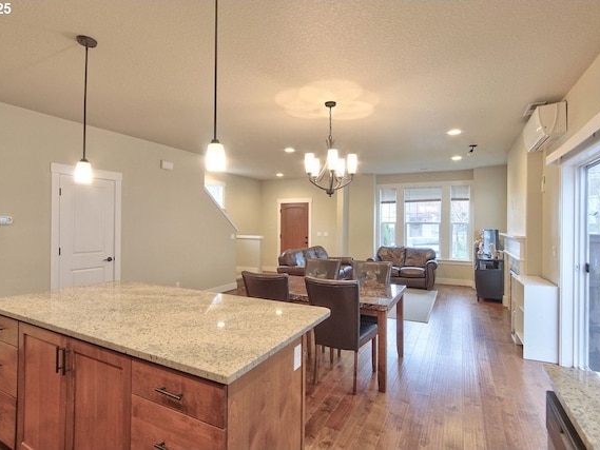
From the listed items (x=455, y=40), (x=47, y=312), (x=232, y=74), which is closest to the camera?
(x=47, y=312)

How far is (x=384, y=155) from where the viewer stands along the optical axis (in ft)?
19.4

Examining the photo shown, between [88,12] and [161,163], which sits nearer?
[88,12]

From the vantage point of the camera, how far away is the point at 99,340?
4.67ft

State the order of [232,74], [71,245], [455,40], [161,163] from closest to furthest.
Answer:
1. [455,40]
2. [232,74]
3. [71,245]
4. [161,163]

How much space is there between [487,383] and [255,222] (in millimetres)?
7478

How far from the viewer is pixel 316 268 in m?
4.05

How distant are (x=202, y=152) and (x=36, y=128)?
2353mm

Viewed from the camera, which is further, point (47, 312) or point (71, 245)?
point (71, 245)

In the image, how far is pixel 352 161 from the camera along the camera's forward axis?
3.59 meters

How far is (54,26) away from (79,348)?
1950 mm

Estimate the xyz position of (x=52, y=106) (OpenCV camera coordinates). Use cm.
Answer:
(-260, -124, 354)

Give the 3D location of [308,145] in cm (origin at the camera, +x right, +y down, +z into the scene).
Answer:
(13, -122, 520)

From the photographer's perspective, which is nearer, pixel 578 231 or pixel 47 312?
pixel 47 312

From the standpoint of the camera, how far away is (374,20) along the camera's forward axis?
6.47ft

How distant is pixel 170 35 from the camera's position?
2175mm

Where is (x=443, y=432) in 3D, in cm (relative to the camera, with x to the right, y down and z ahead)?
(94, 137, 222)

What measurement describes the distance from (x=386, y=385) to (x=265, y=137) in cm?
343

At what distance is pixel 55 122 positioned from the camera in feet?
12.8

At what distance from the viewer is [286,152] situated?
572 centimetres

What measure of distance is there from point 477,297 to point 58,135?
6.84 meters

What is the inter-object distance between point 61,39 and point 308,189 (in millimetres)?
7255

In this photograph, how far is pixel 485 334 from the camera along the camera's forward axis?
4.19 metres
